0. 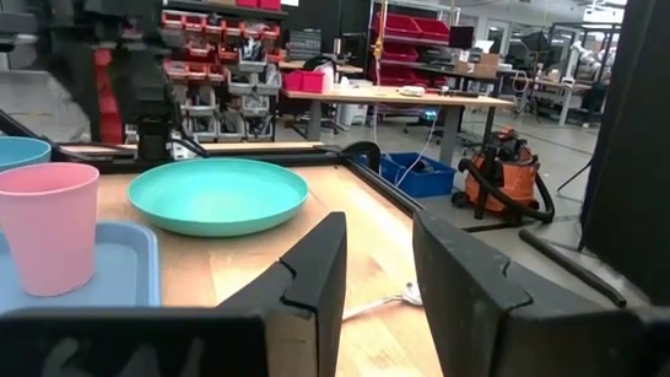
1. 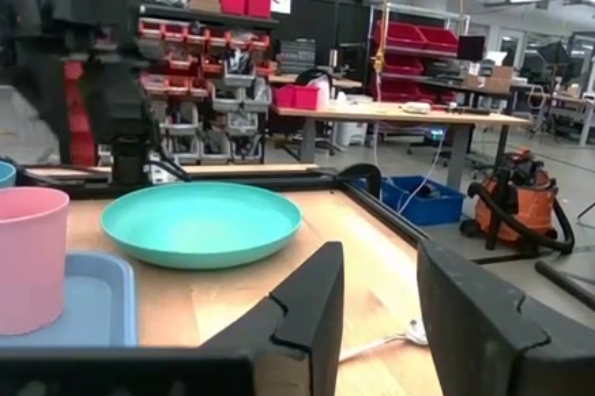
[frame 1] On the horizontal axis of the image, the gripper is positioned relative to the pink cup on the right.
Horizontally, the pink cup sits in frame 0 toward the left.
